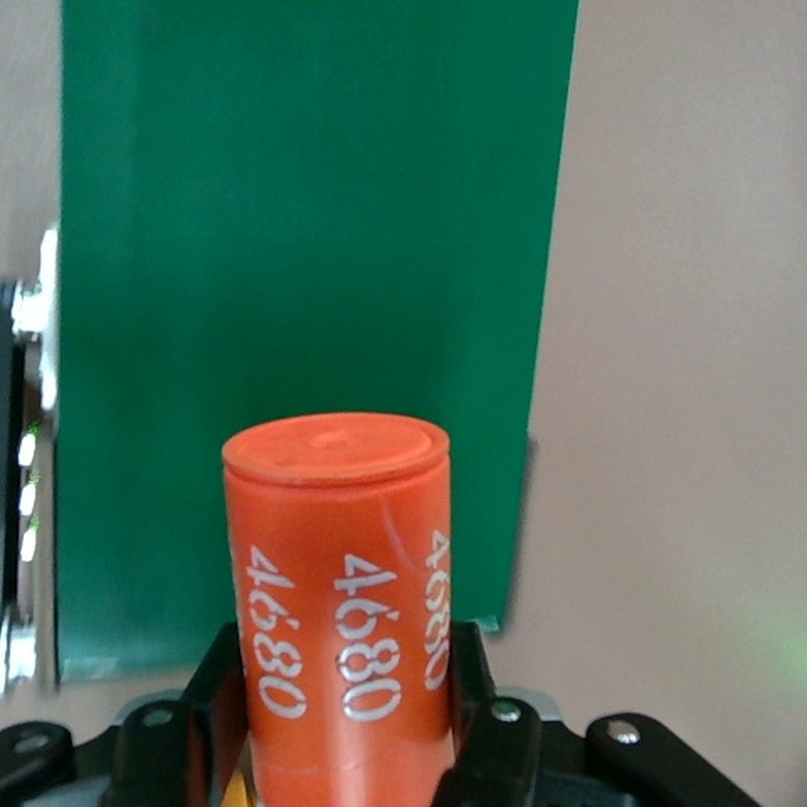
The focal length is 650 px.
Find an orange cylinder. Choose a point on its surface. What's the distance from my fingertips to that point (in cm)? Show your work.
Where the fingertips would meet: at (350, 657), depth ≈ 16.4 cm
Orange cylinder: at (337, 496), depth ≈ 11.3 cm
Ahead = object depth − fingertip depth = 11.3 − 16.4 = -5.1 cm
Right of the fingertips ≈ 0.1 cm
Down from the fingertips ≈ -4.7 cm
Straight-line distance = √(ahead² + right² + down²) = √((-5.1)² + 0.1² + (-4.7)²) = 6.9 cm
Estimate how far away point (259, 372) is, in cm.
19.3
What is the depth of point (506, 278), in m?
0.212
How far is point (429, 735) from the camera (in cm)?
13.0
